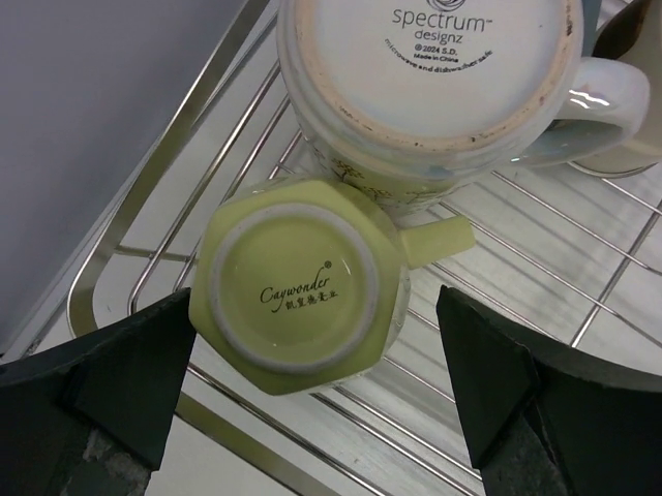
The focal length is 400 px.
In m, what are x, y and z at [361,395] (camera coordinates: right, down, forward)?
(0.015, 0.090, 0.251)

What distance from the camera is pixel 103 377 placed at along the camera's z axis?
0.087 meters

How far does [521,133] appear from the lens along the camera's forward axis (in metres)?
0.111

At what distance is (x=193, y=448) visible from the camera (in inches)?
10.01

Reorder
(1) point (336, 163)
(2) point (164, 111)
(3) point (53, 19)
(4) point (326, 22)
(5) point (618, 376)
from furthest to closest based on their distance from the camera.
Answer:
(2) point (164, 111) → (3) point (53, 19) → (1) point (336, 163) → (4) point (326, 22) → (5) point (618, 376)

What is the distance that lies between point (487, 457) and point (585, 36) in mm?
151

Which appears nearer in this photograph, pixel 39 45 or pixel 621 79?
pixel 621 79

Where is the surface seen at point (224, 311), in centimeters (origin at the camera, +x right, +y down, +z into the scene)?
(-3.2, 1.7, 11.4)

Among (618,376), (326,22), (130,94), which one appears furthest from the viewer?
(130,94)

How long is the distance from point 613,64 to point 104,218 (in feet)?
0.946

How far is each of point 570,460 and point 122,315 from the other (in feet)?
0.847

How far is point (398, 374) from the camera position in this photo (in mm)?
251

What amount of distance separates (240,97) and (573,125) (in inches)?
7.55

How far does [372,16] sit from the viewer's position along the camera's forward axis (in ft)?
0.365

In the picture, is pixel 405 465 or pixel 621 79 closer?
pixel 621 79

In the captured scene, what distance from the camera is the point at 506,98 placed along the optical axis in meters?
0.110

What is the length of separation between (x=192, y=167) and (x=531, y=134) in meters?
0.206

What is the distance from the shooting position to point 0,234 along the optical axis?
23.1 cm

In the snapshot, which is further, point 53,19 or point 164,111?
point 164,111

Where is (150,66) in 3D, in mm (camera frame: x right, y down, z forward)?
(-114, -112, 242)

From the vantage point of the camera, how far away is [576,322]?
248 mm

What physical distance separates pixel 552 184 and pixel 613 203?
40 millimetres

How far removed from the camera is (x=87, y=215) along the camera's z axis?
27.2 centimetres
